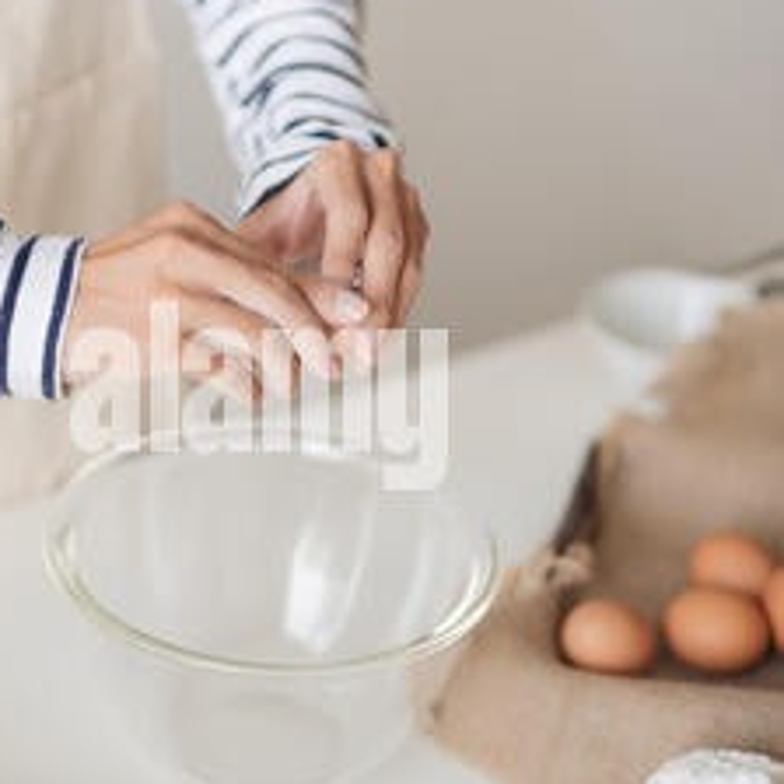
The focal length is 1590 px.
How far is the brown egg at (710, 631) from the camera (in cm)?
89.6
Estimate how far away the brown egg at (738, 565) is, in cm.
94.6
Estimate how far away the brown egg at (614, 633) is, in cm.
88.0
